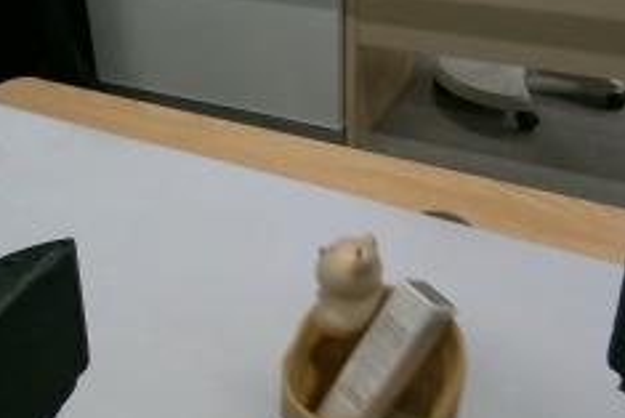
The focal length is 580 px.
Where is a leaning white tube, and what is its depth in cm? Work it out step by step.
Position in the image: (386, 355)
Edges: (361, 341), (411, 376)
Size in pixels = √((411 − 361)² + (376 − 341)²) = 61 px
Real size ≈ 2.3 cm
Distance = focal length × real size / size in pixels = 580 × 2.3 / 61 = 21.9 cm
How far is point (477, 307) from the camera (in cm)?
33.5
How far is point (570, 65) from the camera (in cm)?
127.5
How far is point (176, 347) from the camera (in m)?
0.321
